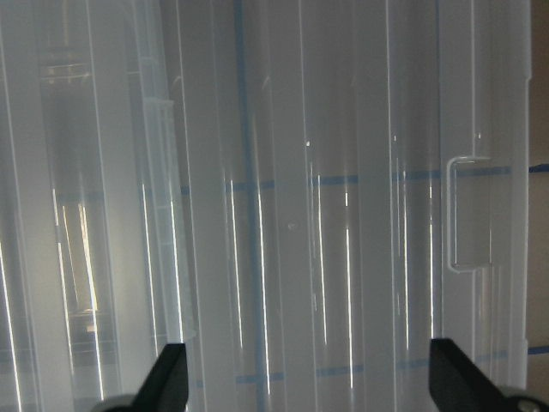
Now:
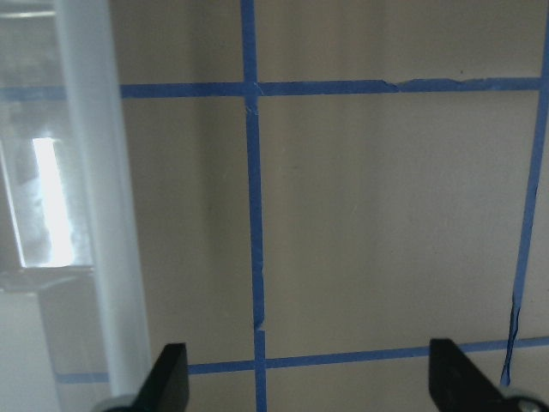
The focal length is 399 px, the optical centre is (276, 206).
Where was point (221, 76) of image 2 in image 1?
[422, 166]
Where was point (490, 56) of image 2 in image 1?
out of view
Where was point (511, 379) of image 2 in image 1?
out of view
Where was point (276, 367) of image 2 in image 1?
hidden
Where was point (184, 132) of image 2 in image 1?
[399, 201]
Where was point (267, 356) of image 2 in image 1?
hidden
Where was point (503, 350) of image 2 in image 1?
out of view
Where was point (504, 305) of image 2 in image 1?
out of view
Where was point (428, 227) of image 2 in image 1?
out of view
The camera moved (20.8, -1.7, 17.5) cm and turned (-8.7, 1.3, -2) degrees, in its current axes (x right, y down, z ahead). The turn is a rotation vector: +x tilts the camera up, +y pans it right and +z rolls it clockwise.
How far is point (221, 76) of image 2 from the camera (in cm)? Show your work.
In image 1: (422, 166)
Lens distortion: small
With the camera's turn undone = (422, 166) rotated by (8.7, -1.3, 2) degrees = (418, 109)
Shift in x = 418 - 221 = 197 px
Pixels from centre = 418 - 276 = 142 px
Depth = (focal length × move right - pixels from centre × move ahead) / shift = (399 × 20.8 - 142 × 17.5) / 197 = (8299.2 - 2485) / 197 = 5814.2 / 197 = 29.5 cm
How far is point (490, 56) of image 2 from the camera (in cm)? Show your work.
In image 1: out of view, so can't triangulate
Depth by eye ≈ 30.9 cm
